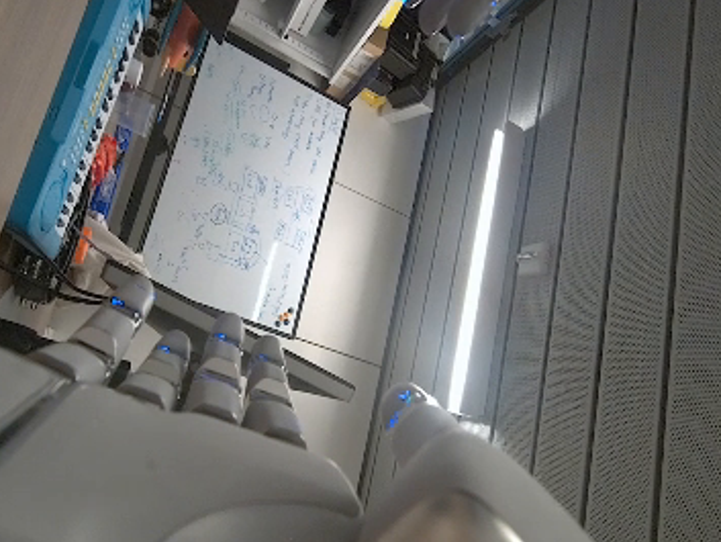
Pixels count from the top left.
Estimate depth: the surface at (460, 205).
2.46 m or so.
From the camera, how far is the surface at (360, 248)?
I'd say 2.58 m.
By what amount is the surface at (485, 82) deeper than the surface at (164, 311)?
2.09 m, approximately.
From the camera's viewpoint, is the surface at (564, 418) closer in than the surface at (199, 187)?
yep
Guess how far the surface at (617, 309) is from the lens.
1.58 m or so.
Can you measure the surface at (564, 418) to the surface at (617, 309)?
0.37 m
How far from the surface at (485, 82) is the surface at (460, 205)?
About 0.67 m, straight-line.
